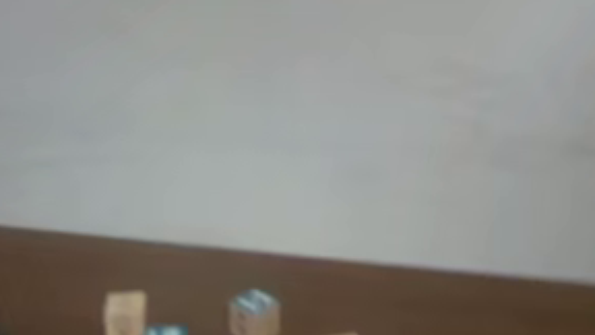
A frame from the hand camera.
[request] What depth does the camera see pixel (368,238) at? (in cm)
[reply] 68.5 cm.
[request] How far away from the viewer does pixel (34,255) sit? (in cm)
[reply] 70.8 cm.
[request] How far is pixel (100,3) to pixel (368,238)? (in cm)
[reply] 35.7 cm.
